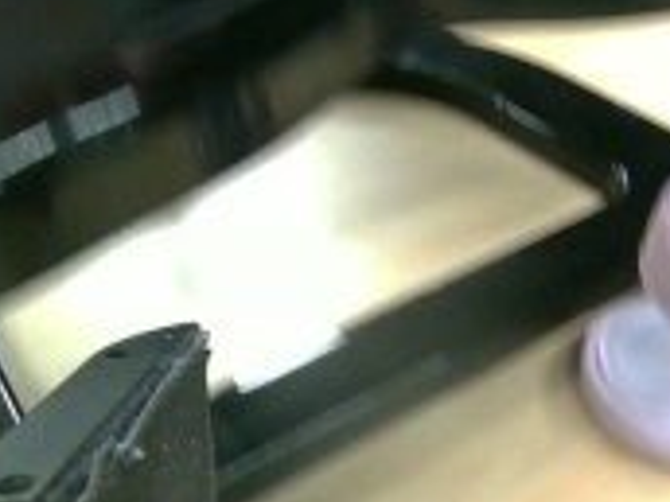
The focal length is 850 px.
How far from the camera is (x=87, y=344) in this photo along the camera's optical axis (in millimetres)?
242

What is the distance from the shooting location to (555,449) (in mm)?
201

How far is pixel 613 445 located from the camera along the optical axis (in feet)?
0.655

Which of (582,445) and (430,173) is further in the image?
(430,173)

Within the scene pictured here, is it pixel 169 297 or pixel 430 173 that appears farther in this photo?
pixel 430 173

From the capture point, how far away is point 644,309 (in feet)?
0.713

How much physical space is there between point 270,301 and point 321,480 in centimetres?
6.8

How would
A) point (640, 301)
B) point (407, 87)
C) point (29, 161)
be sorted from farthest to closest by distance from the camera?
point (407, 87)
point (640, 301)
point (29, 161)

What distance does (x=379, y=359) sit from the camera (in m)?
0.217

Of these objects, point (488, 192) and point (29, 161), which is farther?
point (488, 192)

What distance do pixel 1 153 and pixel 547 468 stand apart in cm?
13.8

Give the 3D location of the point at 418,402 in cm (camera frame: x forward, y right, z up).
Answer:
(21.4, 2.2, -3.9)

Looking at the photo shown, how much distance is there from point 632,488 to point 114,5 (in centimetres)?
14.9

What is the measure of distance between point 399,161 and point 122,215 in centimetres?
19.1

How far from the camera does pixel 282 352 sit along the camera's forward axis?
0.234 metres

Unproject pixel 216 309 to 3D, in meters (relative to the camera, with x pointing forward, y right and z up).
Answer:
(0.251, -0.034, -0.017)

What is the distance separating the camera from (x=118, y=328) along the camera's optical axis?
247mm

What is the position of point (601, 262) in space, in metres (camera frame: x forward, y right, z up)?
(0.243, 0.079, -0.003)

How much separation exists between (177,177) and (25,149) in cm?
2.1

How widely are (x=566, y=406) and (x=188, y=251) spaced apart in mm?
129

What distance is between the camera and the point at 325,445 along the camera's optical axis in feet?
0.662

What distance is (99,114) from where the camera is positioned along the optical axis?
0.128 metres

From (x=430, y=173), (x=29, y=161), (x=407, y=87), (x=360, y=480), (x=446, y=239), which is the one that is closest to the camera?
(x=29, y=161)
